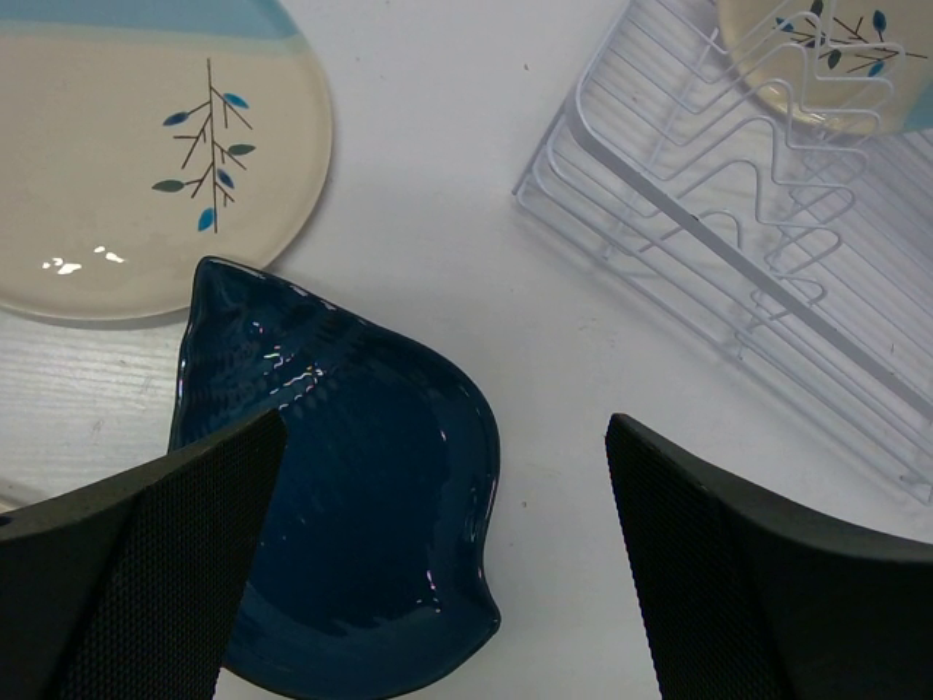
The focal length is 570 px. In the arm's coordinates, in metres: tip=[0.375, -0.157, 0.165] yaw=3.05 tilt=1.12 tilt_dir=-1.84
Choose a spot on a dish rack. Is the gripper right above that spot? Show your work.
Dish rack: pixel (773, 229)
Where the gripper would land: (361, 443)
Offset right in the image ≈ 0.289 m
Offset up in the image ≈ 0.158 m
Image right, in the arm's axes = (cos(yaw), sin(yaw)) = (cos(3.05), sin(3.05)) = (-0.996, 0.091)
Image up, in the arm's axes = (-sin(yaw), cos(yaw)) = (-0.091, -0.996)
Move = offset right × image right + offset up × image up = 0.289 × (-0.996, 0.091) + 0.158 × (-0.091, -0.996) = (-0.302, -0.131) m
Goal = tip + move = (0.375, -0.157) + (-0.302, -0.131) = (0.073, -0.288) m
Distance to move = √((-0.302)² + (-0.131)²) = 0.329 m
Lined up (within 0.02 m)? 0.329 ≥ 0.02, so no
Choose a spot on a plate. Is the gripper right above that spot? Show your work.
Plate: pixel (166, 134)
Where the gripper would land: (361, 443)
Offset right in the image ≈ -0.101 m
Offset up in the image ≈ 0.146 m
Image right, in the arm's axes = (cos(yaw), sin(yaw)) = (cos(3.05), sin(3.05)) = (-0.996, 0.091)
Image up, in the arm's axes = (-sin(yaw), cos(yaw)) = (-0.091, -0.996)
Move = offset right × image right + offset up × image up = -0.101 × (-0.996, 0.091) + 0.146 × (-0.091, -0.996) = (0.087, -0.155) m
Goal = tip + move = (0.375, -0.157) + (0.087, -0.155) = (0.462, -0.312) m
Distance to move = √(0.087² + (-0.155)²) = 0.178 m
Lined up (within 0.02 m)? 0.178 ≥ 0.02, so no
